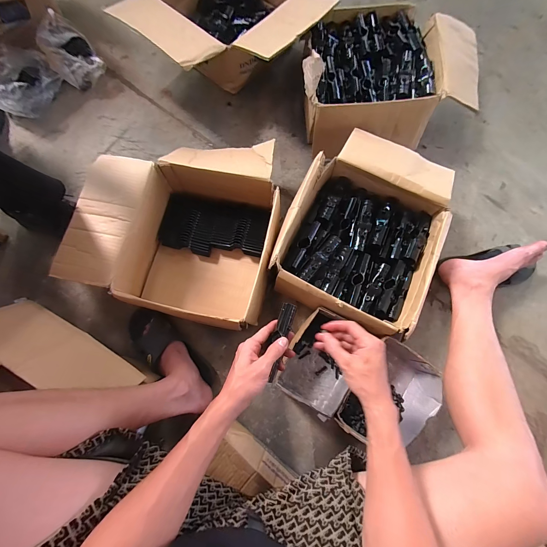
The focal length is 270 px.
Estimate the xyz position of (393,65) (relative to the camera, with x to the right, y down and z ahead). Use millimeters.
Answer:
(311, -537, 733)

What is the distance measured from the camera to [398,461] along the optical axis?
0.340 m

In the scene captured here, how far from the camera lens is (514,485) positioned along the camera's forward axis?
14.49 inches

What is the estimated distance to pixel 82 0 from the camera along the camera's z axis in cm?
94.1

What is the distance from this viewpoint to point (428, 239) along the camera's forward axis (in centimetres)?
63.1

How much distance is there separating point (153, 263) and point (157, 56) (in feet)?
2.212

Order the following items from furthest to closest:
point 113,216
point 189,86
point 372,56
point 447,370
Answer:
1. point 189,86
2. point 372,56
3. point 113,216
4. point 447,370

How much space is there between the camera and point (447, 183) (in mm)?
620

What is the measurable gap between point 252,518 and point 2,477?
29.0 centimetres

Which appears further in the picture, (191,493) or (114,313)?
(114,313)

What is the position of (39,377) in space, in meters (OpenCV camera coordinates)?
(-0.392, 0.176, 0.443)

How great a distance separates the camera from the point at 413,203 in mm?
635

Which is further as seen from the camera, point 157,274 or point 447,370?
point 157,274

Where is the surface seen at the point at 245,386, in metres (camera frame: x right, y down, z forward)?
(-0.039, 0.160, 0.371)

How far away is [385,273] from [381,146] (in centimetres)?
30.3

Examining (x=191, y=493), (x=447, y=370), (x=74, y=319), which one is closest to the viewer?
(x=191, y=493)

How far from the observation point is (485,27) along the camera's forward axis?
0.894 meters

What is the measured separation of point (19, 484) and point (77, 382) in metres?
0.225

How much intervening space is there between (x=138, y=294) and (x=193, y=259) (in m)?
0.154

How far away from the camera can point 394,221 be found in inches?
25.42

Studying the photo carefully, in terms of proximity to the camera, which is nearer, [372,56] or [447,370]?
[447,370]

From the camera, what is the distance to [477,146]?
788 millimetres

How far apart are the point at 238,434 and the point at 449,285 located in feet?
1.879
